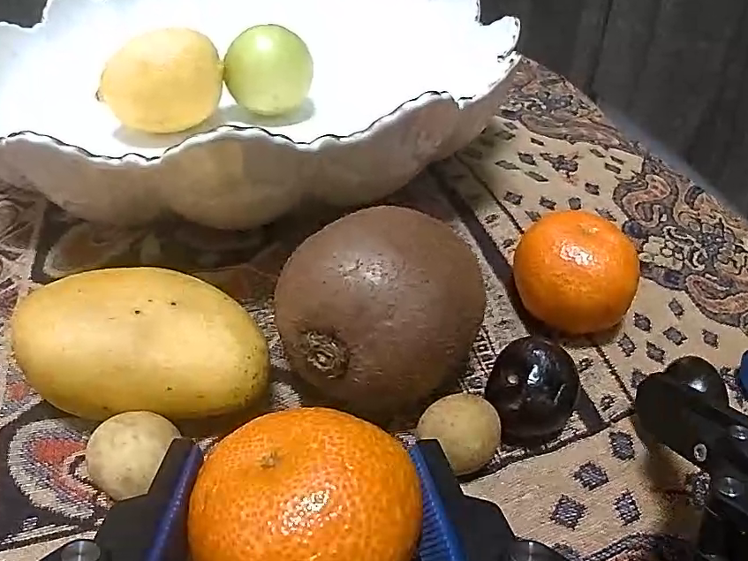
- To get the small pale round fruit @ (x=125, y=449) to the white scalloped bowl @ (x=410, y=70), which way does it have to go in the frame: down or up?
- up
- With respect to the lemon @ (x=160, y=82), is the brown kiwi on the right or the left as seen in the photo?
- right
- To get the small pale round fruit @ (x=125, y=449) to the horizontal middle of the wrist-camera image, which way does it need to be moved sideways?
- right
